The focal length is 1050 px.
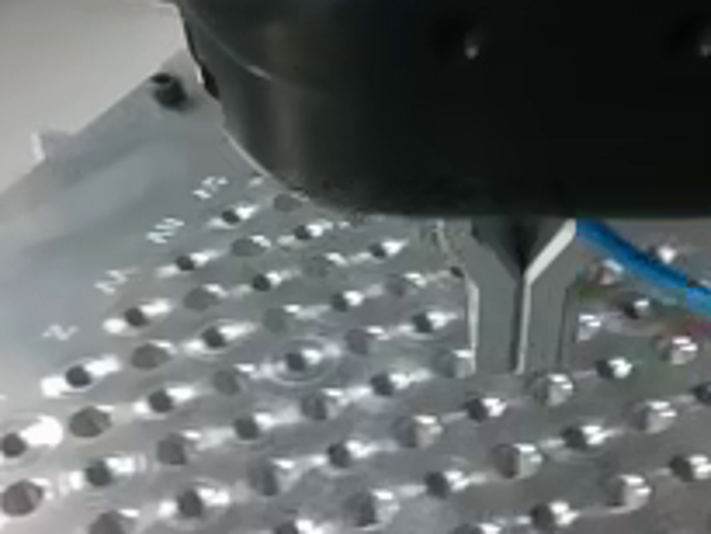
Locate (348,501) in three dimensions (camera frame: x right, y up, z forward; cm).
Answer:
(-0.1, -4.2, 19.1)

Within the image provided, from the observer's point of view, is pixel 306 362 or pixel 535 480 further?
pixel 306 362

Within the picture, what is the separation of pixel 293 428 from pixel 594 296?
0.240 feet

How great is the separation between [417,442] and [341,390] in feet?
0.071

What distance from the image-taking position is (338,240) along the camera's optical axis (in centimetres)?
25.3

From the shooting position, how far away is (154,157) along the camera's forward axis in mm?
289

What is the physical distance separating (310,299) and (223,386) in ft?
0.101

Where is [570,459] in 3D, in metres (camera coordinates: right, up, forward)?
(0.040, -0.036, 0.193)

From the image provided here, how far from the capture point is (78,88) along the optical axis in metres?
1.793

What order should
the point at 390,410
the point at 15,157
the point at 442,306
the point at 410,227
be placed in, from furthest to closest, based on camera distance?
1. the point at 15,157
2. the point at 410,227
3. the point at 442,306
4. the point at 390,410

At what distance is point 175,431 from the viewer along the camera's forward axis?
0.208 meters

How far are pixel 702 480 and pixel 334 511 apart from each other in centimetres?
6.6

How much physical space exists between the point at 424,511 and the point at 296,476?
0.025 meters

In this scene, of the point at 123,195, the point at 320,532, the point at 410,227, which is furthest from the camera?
the point at 123,195

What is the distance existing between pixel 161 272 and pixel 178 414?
48 millimetres

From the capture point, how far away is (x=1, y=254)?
0.259 meters

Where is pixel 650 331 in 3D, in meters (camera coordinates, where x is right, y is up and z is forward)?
(0.062, -0.014, 0.218)

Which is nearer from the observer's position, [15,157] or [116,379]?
[116,379]

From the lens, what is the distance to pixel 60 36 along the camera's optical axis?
6.397 ft

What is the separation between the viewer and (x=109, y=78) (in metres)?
1.813

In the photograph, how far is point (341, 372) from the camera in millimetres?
218

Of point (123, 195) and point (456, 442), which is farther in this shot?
point (123, 195)

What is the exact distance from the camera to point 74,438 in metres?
0.210
